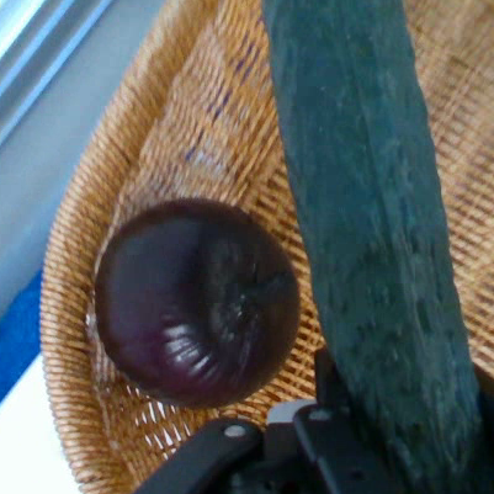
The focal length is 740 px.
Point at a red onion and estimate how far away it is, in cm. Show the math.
Pixel: (197, 302)
Endpoints: (196, 200), (196, 408)
Span in pixels = 408 - 200 = 208 px
Actual span ≈ 7.8 cm
Depth = focal length · actual span / span in pixels = 740 · 7.8 / 208 = 27.8 cm
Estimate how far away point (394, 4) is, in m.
0.153
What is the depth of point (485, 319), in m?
0.309
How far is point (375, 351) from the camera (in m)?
0.144
